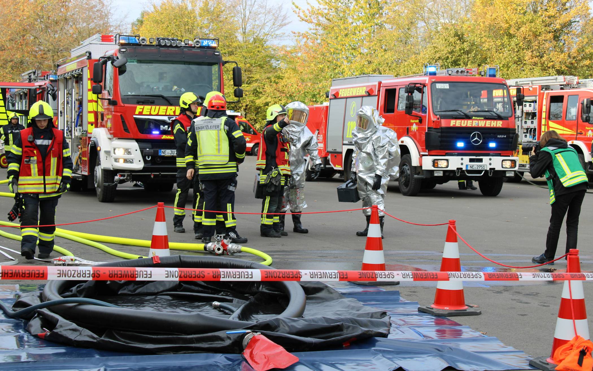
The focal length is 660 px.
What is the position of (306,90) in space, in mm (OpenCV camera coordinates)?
(589, -5558, 38562)

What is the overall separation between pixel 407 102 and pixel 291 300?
11.7m

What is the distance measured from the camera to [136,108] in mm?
12625

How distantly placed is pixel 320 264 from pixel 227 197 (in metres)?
1.78

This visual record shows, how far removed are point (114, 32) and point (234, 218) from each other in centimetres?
3909

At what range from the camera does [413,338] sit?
4840mm

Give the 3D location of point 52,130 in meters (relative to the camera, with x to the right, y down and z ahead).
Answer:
(-2.88, -0.65, 7.74)

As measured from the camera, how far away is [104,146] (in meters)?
13.0

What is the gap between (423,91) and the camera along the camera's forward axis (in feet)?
52.7

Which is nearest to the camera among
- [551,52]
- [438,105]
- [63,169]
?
[63,169]

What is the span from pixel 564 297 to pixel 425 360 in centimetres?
105

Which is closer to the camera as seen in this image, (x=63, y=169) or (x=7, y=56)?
(x=63, y=169)

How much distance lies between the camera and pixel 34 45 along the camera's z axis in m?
41.2

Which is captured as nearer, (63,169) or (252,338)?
(252,338)

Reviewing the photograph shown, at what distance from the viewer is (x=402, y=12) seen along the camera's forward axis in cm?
3809

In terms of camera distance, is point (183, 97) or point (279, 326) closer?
point (279, 326)

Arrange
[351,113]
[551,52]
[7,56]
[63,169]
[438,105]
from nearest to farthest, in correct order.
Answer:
[63,169], [438,105], [351,113], [551,52], [7,56]

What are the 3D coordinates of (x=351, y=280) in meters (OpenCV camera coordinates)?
(0.36, 0.62, 4.29)

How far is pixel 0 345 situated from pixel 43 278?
0.89 m

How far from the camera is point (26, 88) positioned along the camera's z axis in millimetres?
21125

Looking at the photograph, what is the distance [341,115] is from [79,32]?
2717 cm

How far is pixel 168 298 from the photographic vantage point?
5.71 meters

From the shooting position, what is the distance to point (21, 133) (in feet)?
24.9
